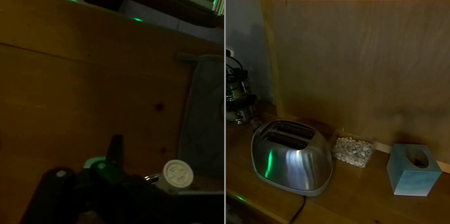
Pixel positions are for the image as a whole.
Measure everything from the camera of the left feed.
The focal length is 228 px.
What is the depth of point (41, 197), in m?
0.092
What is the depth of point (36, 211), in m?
0.085
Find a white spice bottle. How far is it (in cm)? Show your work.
Position in the image: (178, 173)
Edges: (162, 170), (190, 184)
Size in pixels = sqrt((190 - 162)^2 + (184 - 170)^2) = 31 px
Real size ≈ 4.0 cm
Depth = focal length * real size / size in pixels = 228 * 4.0 / 31 = 29.4 cm
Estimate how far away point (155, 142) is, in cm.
38.8
